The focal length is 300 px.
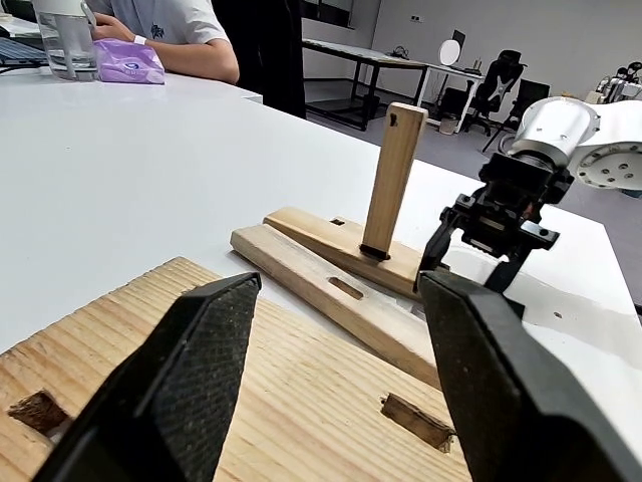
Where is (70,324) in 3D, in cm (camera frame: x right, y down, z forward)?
(-13.7, 3.4, 16.1)

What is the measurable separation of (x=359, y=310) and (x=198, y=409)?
15.6 cm

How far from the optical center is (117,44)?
2.032ft

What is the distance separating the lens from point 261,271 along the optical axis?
0.833 feet

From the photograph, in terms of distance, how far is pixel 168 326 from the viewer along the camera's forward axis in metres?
0.063

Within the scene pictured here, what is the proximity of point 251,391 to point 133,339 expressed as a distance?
0.232 feet

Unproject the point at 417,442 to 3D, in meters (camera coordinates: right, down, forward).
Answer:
(0.042, 0.086, 0.144)

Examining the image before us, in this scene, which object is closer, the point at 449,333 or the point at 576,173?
the point at 449,333

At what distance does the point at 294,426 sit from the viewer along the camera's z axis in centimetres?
13.9

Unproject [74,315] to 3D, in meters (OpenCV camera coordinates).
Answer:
(-0.139, 0.030, 0.165)

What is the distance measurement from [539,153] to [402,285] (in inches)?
6.02

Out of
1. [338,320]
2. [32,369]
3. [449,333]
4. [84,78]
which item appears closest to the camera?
[449,333]

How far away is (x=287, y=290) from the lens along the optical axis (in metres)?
0.238

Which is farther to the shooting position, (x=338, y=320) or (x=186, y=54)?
(x=186, y=54)

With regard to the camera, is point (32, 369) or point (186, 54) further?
point (186, 54)

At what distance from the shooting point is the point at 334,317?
216 millimetres

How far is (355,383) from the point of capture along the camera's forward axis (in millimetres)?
163

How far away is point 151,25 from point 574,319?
1.104 metres

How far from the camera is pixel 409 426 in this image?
6.17 inches

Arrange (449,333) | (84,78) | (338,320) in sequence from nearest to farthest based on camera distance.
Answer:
(449,333) → (338,320) → (84,78)

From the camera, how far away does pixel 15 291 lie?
0.665 feet

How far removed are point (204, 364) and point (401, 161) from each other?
0.684ft

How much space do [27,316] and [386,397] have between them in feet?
0.737
